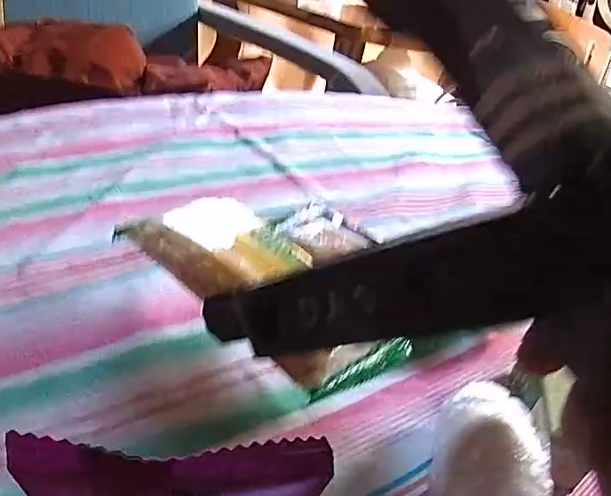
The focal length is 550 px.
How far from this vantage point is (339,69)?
2.564 feet

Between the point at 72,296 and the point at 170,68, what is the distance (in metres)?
0.454

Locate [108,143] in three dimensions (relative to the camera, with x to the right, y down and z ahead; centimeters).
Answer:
(-13.6, -8.1, 37.6)

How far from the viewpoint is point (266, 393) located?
0.213 metres

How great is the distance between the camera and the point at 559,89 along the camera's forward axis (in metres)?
0.092

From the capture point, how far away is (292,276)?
4.73 inches

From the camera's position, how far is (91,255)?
0.261 meters

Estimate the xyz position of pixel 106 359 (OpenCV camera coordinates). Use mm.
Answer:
(-80, 44, 205)

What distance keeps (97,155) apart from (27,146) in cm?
5.3

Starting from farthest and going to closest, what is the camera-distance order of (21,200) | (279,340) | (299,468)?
1. (21,200)
2. (279,340)
3. (299,468)

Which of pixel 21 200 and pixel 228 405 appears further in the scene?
pixel 21 200

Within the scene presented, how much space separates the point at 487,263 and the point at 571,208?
0.019 metres

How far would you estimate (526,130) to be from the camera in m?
0.097

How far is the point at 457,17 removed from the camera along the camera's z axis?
0.333 ft

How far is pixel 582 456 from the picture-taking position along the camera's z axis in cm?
12.3

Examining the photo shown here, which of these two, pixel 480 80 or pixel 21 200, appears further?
pixel 21 200

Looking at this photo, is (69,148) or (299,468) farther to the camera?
(69,148)

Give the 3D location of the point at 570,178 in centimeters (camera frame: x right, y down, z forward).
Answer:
(4.9, -1.5, 9.1)

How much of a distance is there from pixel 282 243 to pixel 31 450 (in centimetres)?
17.0

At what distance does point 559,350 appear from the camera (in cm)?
9.9

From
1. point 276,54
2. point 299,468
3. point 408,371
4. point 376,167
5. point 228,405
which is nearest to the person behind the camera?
point 299,468

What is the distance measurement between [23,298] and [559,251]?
0.217 meters

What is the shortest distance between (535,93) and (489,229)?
2.9cm
